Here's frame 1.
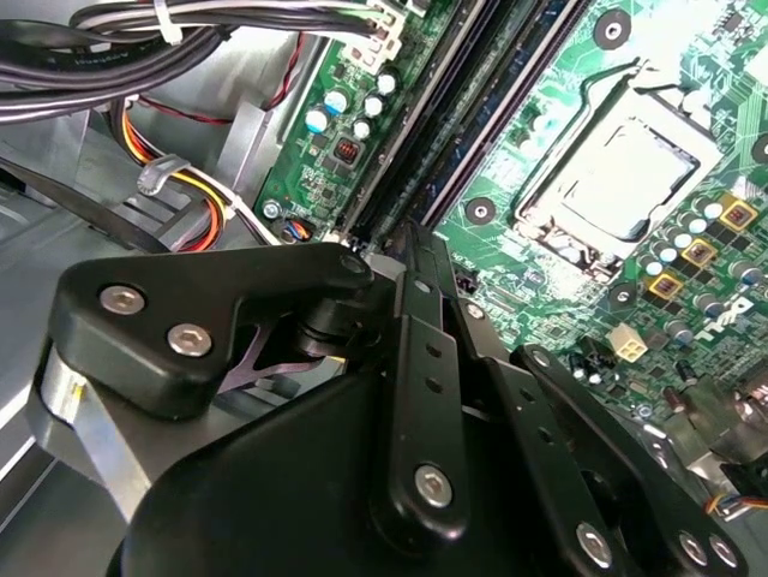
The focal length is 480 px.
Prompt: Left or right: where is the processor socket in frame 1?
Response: right

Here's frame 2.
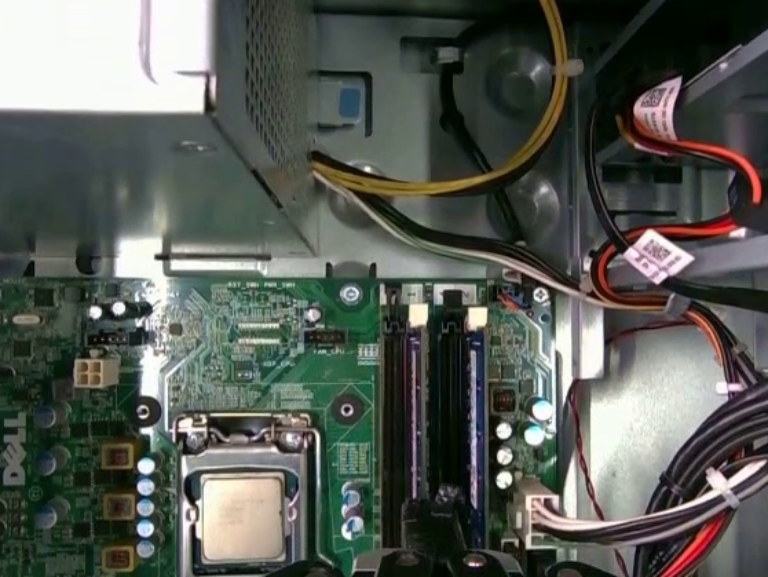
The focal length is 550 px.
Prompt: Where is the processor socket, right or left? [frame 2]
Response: left

